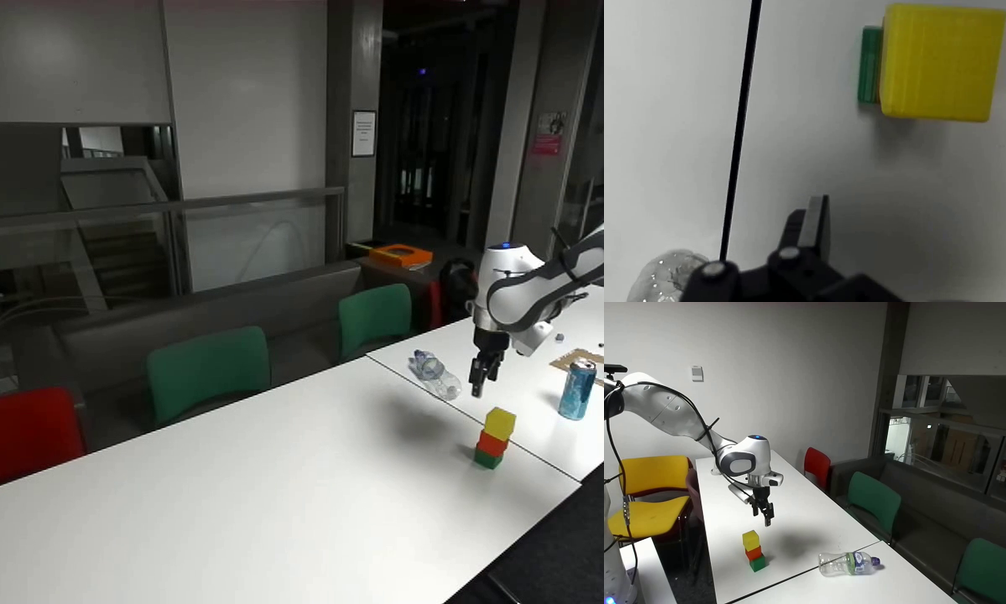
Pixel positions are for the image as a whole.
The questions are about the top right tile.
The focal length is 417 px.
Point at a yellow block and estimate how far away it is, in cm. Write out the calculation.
Pixel: (942, 62)
Edges: (882, 59), (997, 66)
Size in the image = √((997 - 882)² + (66 - 59)²) = 115 px
Actual size ≈ 5.0 cm
Depth = focal length · actual size / size in the image = 417 · 5.0 / 115 = 18.1 cm
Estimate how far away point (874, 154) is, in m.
0.357
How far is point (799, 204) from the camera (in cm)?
37.5
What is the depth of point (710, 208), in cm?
38.0
